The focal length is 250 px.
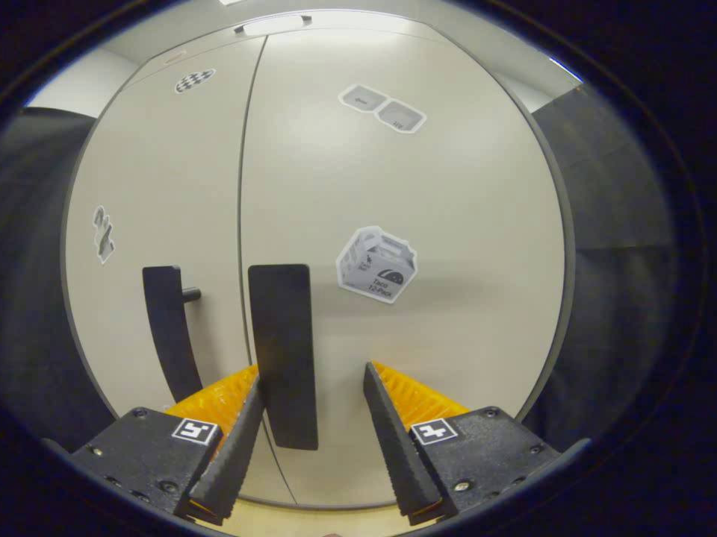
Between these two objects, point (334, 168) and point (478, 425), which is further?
point (334, 168)

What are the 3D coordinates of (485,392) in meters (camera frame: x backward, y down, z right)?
(-0.156, 0.115, 0.114)

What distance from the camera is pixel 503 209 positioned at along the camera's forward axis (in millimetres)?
145

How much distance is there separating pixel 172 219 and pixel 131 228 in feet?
0.158

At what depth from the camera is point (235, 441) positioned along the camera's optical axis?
5.7 cm

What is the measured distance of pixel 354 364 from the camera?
0.479 ft

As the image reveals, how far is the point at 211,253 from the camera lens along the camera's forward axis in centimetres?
13.4

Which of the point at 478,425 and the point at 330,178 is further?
the point at 330,178

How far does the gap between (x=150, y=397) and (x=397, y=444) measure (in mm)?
245

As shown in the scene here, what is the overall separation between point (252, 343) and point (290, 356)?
4.8 cm

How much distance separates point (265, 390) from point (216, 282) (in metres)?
0.085

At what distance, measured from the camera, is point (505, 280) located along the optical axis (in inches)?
5.85

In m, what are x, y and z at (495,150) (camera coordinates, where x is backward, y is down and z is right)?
(-0.142, -0.102, 0.112)

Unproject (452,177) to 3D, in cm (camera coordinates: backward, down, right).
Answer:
(-14.1, -6.8, 6.6)

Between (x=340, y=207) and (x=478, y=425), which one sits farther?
(x=340, y=207)

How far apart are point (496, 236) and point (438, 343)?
92mm

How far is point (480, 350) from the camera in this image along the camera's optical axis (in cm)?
15.2

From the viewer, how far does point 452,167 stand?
14.1 cm

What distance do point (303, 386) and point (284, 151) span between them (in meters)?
0.163

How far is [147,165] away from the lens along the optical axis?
0.121 m

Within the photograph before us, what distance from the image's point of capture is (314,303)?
0.141 metres
